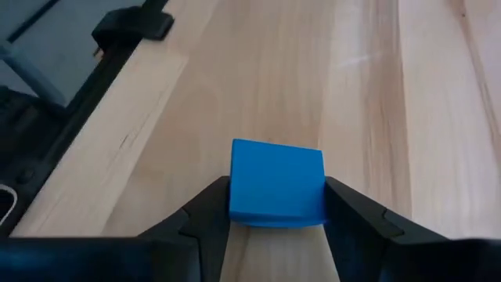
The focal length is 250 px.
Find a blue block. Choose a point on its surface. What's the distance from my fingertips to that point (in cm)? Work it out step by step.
Where the fingertips would meet: at (275, 186), depth ≈ 10.9 cm
Blue block: at (277, 181), depth ≈ 9.7 cm
Ahead = object depth − fingertip depth = 9.7 − 10.9 = -1.2 cm
Right of the fingertips ≈ -0.1 cm
Down from the fingertips ≈ -0.4 cm
Distance = √(ahead² + right² + down²) = √((-1.2)² + (-0.1)² + (-0.4)²) = 1.3 cm
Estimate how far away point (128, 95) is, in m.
0.16
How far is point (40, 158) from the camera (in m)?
0.14
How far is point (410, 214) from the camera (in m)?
0.12
